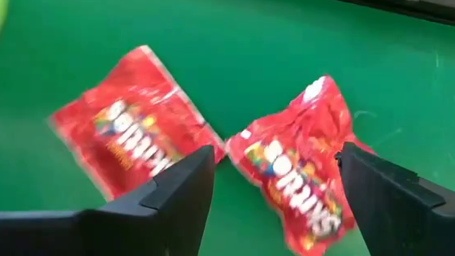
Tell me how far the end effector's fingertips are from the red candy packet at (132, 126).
9.2 centimetres.
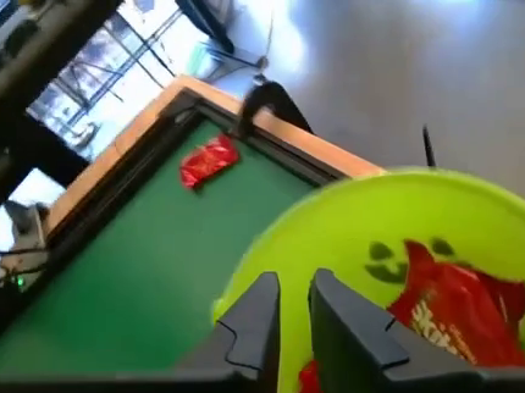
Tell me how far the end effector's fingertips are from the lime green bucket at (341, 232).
10.8 centimetres.
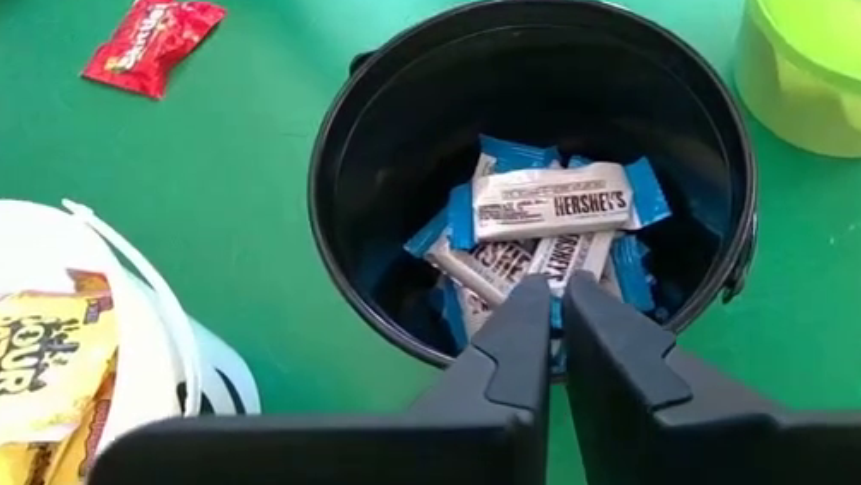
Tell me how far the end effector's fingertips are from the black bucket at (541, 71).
15.4 centimetres.
